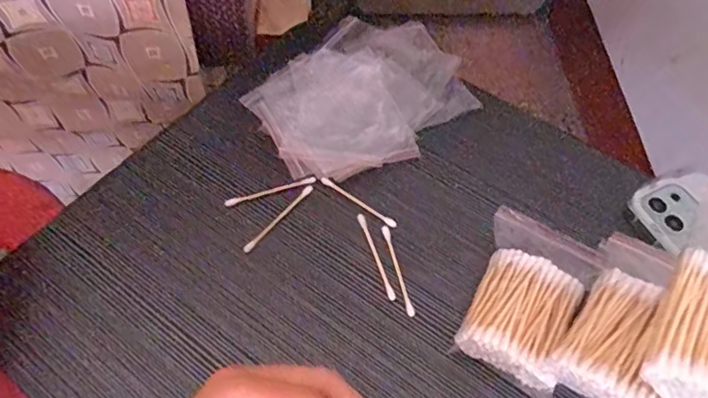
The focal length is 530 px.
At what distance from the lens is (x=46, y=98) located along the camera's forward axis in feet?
2.167

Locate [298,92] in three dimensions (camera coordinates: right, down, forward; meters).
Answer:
(-0.046, -0.091, 0.457)

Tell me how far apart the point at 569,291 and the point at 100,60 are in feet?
1.735

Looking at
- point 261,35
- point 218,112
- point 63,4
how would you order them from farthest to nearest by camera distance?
point 261,35
point 63,4
point 218,112

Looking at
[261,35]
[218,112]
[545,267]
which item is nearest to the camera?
[545,267]

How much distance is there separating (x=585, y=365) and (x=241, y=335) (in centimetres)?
21.2

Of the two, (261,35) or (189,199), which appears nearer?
(189,199)

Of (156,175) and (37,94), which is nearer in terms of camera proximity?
(156,175)

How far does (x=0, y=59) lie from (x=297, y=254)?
39.1 centimetres

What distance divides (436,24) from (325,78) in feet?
2.875

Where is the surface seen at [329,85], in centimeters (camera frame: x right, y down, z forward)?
(-2.0, -9.8, 46.1)

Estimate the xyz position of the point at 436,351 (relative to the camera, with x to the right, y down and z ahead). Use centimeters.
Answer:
(5.5, 9.9, 34.0)

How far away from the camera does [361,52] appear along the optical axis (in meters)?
0.486

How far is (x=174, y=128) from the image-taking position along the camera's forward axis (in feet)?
1.485

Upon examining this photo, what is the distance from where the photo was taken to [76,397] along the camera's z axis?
33.4 cm

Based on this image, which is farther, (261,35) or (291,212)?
(261,35)

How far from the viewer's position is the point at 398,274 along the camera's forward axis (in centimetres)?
36.5

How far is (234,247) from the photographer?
38.7 centimetres

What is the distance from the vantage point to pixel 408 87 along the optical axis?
461 mm

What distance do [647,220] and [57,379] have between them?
1.356 feet

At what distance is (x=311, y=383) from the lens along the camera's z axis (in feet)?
0.826

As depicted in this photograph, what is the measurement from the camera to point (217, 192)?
16.12 inches

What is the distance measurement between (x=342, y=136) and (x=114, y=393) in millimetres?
241
